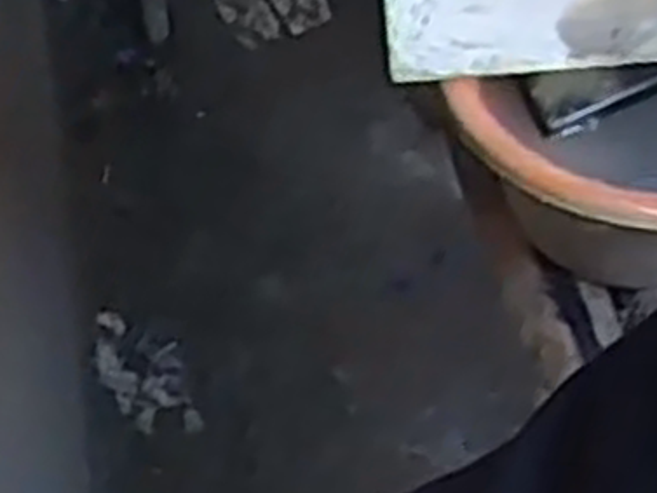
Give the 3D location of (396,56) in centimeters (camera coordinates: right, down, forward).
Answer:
(3.6, -10.0, 74.1)

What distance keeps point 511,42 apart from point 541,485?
0.446 meters

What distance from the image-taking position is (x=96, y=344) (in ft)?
8.532

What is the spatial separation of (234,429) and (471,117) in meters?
1.831

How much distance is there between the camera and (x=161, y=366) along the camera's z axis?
2.647 metres

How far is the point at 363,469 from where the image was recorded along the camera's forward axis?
256.8 centimetres

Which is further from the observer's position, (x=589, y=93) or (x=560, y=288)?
(x=560, y=288)

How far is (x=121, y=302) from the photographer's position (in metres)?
2.668

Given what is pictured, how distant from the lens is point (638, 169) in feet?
2.681

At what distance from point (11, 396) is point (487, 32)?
6.211ft

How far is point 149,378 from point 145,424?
124 millimetres

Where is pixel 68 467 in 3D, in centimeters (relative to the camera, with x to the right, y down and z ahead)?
(-47.0, 40.0, 248.4)

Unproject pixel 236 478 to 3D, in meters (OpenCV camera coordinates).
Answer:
(-0.172, 0.431, 2.560)

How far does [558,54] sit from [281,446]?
1.872 m

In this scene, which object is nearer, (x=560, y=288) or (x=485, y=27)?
(x=485, y=27)

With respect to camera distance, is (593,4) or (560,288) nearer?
(593,4)

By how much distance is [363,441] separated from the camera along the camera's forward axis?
2516 millimetres

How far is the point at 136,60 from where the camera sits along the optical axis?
9.553ft

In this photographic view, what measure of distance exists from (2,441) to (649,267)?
177.7 cm

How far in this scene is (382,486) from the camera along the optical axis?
257.7cm

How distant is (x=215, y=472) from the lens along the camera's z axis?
8.353 feet
